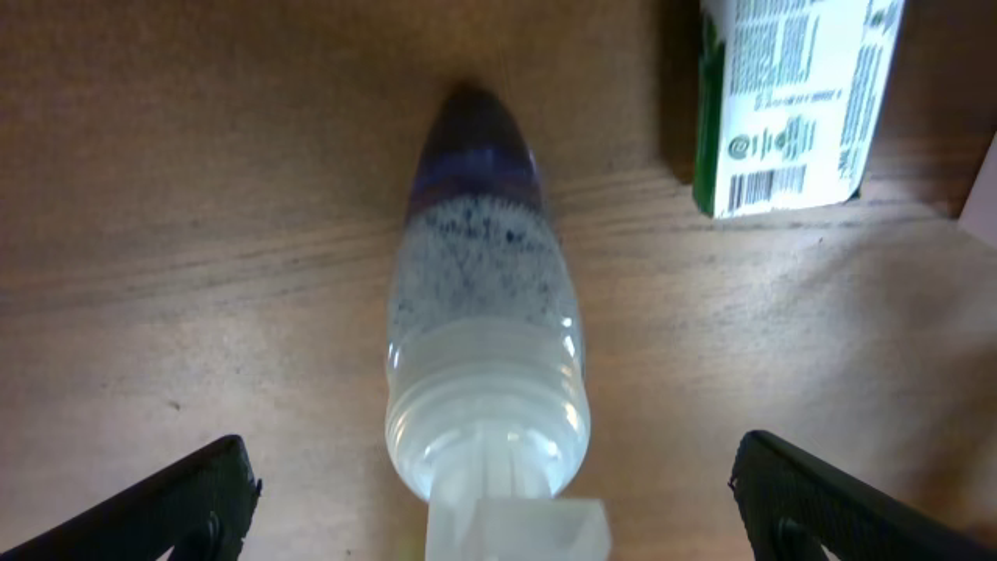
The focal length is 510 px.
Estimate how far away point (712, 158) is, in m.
0.175
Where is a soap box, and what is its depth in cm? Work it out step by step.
Pixel: (798, 53)
Endpoints: (700, 104), (877, 112)
Size in pixels = sqrt((877 - 700)^2 + (112 - 104)^2) = 177 px
Physical size: about 5.8 cm
Distance from the camera = focal length * physical size / size in pixels = 510 * 5.8 / 177 = 16.7 cm
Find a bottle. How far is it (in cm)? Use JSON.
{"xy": [486, 430], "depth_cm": 8.8}
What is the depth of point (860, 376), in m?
0.266
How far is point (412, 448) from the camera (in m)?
0.093
